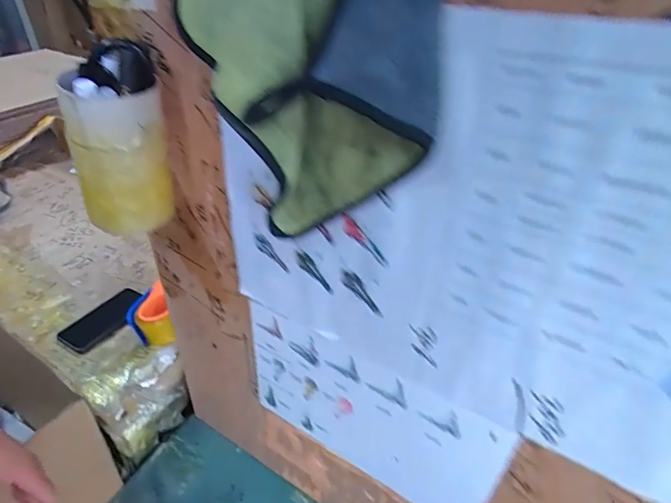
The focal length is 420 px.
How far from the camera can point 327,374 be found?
1.514 ft

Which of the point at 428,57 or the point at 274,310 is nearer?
the point at 428,57

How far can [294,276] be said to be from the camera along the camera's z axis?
0.407m

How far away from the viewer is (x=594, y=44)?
203mm

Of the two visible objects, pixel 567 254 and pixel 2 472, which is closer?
pixel 567 254

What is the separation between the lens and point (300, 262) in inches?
15.42

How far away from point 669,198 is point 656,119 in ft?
0.135

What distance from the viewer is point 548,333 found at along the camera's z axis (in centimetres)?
29.2

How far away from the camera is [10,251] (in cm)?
97.1

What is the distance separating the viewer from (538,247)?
266 mm

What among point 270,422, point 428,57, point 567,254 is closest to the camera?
point 428,57

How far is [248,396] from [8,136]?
1.283m

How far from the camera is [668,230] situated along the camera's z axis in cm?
22.6

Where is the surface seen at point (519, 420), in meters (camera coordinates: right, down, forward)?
(0.146, 0.135, 0.348)

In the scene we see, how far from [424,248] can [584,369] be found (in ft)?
0.429

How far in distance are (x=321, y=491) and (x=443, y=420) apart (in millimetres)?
314

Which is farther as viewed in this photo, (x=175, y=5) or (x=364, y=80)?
(x=175, y=5)

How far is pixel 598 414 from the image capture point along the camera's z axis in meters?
0.303

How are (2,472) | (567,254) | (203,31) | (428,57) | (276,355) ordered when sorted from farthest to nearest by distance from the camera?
(276,355) → (2,472) → (203,31) → (567,254) → (428,57)

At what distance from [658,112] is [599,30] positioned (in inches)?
1.88

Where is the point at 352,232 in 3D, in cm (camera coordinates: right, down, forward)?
(1.3, -1.6, 33.8)

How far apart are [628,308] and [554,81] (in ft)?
0.456

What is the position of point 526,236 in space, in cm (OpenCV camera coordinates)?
(11.7, -1.0, 26.5)
